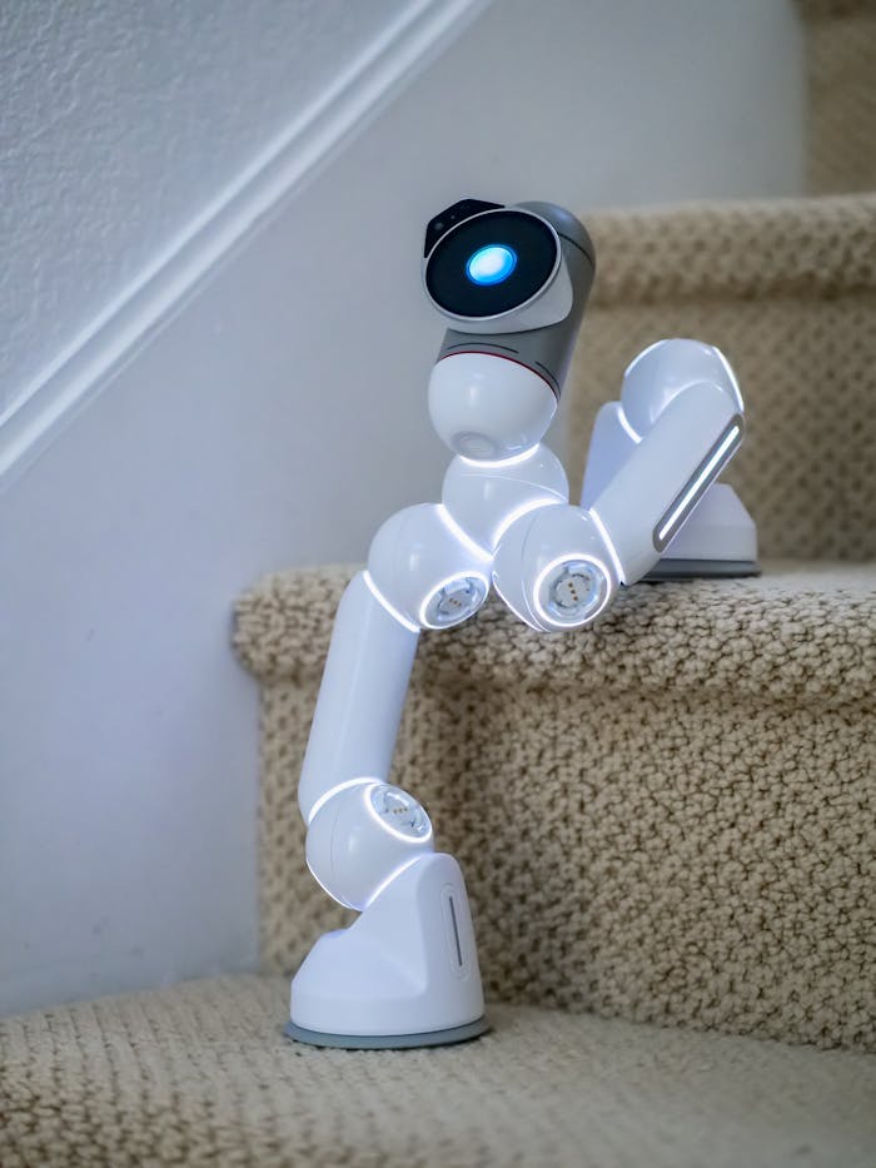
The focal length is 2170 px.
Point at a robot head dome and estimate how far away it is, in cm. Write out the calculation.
Location: (503, 319)
Edge pixels: (488, 460), (516, 204)
Apparent span = √((516 - 488)² + (460 - 204)²) = 258 px
Actual span ≈ 10.2 cm
Depth = focal length · actual span / apparent span = 2170 · 10.2 / 258 = 85.8 cm
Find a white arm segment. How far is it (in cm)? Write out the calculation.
Location: (358, 697)
Edge pixels: (308, 823), (363, 572)
Apparent span = √((363 - 308)² + (823 - 572)²) = 257 px
Actual span ≈ 10.7 cm
Depth = focal length · actual span / apparent span = 2170 · 10.7 / 257 = 90.3 cm
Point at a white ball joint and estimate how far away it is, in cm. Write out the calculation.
Location: (366, 840)
Edge pixels: (319, 883), (413, 798)
Apparent span = √((413 - 319)² + (883 - 798)²) = 127 px
Actual span ≈ 5.1 cm
Depth = focal length · actual span / apparent span = 2170 · 5.1 / 127 = 87.1 cm
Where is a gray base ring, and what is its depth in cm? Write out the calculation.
Location: (388, 1039)
Edge pixels: (288, 1037), (488, 1029)
Apparent span = √((488 - 288)² + (1037 - 1029)²) = 200 px
Actual span ≈ 8.0 cm
Depth = focal length · actual span / apparent span = 2170 · 8.0 / 200 = 86.8 cm
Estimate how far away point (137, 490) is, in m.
0.985
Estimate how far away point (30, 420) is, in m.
0.947
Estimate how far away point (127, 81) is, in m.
0.992
